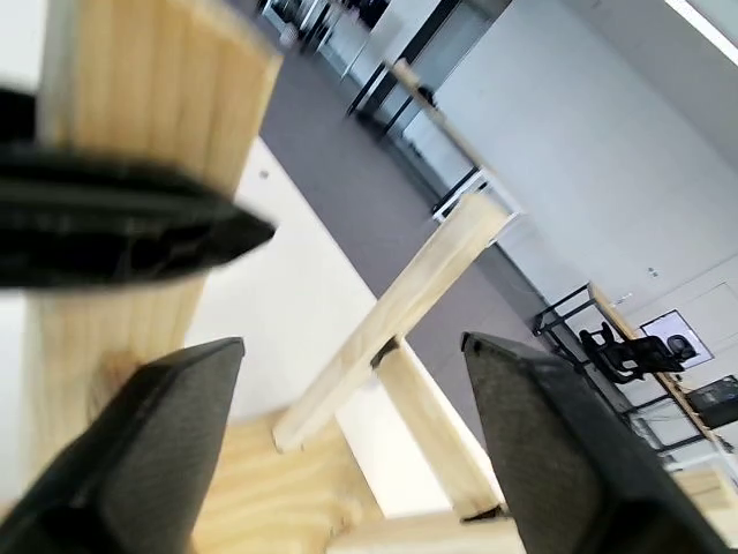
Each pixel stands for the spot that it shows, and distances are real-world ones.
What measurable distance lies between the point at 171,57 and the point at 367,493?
31.1 centimetres

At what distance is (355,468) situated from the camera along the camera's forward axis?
0.990 ft

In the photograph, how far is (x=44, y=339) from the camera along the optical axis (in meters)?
0.09

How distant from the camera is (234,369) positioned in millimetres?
96

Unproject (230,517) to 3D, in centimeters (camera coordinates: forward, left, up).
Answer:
(22.4, 8.7, -13.8)

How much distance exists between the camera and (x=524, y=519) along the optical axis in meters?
0.07

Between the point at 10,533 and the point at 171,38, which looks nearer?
the point at 10,533

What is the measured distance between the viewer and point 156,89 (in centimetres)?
7.0

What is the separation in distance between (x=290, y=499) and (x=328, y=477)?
0.04 m

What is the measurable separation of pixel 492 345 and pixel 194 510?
0.245 feet

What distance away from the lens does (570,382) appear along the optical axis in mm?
66

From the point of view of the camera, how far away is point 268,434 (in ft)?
0.89

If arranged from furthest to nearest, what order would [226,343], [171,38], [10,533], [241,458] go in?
[241,458] > [226,343] > [171,38] > [10,533]

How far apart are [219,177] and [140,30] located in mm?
31

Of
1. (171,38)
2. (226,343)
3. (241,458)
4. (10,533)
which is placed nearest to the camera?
(10,533)

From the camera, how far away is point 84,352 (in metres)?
0.10

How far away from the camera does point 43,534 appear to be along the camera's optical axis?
1.78 inches

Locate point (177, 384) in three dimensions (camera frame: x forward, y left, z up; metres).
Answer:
(0.067, 0.036, -0.016)

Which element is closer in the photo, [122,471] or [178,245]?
[122,471]

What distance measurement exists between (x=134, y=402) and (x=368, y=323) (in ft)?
0.50

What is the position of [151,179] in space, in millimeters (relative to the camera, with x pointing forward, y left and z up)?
(77, 47, 27)

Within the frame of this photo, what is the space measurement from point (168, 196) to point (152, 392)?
0.04 meters

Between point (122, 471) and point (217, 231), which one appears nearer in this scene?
point (122, 471)
